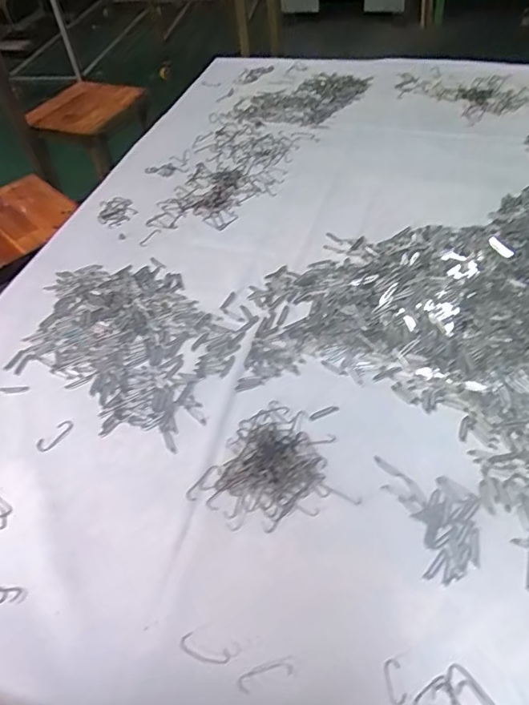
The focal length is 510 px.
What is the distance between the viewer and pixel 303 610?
0.42m

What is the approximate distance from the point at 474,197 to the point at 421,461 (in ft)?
1.48

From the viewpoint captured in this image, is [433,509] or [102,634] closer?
[102,634]

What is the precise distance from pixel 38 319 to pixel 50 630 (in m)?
0.38

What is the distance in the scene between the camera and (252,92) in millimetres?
1078

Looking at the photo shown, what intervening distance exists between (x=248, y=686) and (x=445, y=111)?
952 mm

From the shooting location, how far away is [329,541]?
45.4 cm

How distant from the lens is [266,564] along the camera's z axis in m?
0.45

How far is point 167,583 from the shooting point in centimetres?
44.4

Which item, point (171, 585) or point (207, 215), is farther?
point (207, 215)

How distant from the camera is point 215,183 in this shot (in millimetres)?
845

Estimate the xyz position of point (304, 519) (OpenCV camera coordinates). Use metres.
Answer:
(0.036, 0.153, 0.470)

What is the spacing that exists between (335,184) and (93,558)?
24.44 inches

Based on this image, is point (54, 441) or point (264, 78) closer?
point (54, 441)

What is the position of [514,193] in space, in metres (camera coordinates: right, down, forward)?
(0.369, -0.235, 0.755)

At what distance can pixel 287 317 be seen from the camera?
634 mm

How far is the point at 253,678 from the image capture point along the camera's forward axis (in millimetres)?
392

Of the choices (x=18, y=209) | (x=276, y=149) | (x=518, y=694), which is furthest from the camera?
(x=18, y=209)

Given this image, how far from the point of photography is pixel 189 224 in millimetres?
777

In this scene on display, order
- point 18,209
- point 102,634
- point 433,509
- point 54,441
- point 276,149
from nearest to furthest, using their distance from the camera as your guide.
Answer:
point 102,634 < point 433,509 < point 54,441 < point 276,149 < point 18,209

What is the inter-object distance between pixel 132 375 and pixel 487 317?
412 mm

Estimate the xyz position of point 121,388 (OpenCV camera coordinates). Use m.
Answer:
(-0.163, 0.042, 0.584)

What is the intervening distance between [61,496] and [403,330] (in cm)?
40.5
